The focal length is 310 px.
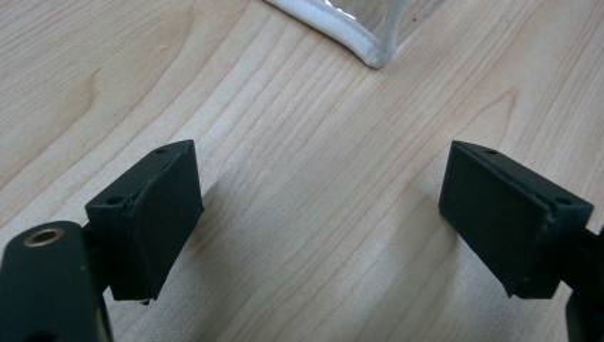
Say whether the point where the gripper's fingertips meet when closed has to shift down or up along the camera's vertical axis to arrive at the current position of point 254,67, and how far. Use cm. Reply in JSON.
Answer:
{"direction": "up", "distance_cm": 3.7}

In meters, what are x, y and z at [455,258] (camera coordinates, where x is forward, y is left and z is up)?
(0.096, -0.048, -0.027)

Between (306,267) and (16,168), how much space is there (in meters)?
0.10

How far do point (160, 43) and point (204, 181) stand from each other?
66mm

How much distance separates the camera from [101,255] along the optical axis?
0.06m

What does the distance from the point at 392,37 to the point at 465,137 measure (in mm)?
49

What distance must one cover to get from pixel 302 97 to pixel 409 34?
5.7cm

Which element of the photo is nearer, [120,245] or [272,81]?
[120,245]

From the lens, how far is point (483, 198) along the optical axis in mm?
73

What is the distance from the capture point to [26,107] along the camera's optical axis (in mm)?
114

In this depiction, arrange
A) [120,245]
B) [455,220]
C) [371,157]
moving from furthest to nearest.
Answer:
[371,157] > [455,220] > [120,245]

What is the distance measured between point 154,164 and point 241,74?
6.0 centimetres

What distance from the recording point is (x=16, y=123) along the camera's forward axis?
0.11 m

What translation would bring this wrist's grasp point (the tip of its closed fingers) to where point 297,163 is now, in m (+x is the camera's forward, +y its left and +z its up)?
(0.000, 0.006, -0.002)

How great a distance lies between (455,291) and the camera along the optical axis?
9.3 cm

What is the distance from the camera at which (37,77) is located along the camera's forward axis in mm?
120

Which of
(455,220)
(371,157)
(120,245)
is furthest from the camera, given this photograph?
(371,157)

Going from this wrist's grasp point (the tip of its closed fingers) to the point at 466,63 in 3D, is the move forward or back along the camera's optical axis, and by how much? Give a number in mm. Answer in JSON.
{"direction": "forward", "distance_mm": 19}

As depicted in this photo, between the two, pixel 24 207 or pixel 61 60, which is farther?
pixel 61 60

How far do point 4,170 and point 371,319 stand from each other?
0.13 m

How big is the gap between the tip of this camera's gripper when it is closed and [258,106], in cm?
3.0

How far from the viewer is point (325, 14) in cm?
12.8

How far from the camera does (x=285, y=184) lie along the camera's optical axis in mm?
105

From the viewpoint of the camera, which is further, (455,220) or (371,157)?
(371,157)

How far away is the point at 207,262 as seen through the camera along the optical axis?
0.309 feet

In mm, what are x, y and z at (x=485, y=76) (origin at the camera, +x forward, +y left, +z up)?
(125, -74, 39)

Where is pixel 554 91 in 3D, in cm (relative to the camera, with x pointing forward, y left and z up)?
(12.2, -10.1, 3.2)
